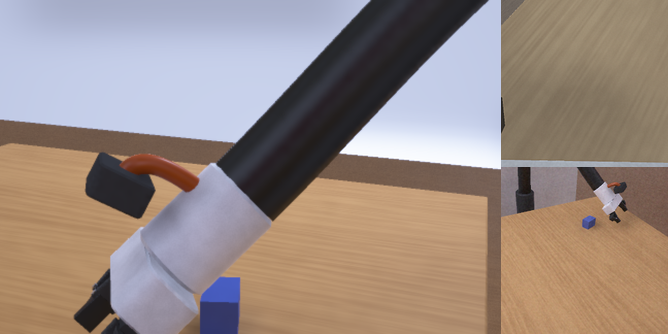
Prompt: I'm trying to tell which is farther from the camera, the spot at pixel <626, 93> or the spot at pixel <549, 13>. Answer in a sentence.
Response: The more distant is the spot at pixel <549, 13>.

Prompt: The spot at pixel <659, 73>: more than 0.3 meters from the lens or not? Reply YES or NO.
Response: NO.

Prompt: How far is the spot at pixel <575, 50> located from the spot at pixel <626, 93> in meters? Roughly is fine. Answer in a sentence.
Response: It comes to 0.05 meters.

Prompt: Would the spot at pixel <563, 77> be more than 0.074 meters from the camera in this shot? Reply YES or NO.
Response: YES.

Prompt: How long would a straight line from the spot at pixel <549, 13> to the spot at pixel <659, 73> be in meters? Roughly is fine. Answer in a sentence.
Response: My estimate is 0.11 meters.

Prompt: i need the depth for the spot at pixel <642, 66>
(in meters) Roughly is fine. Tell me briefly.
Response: Estimated at 0.17 meters.

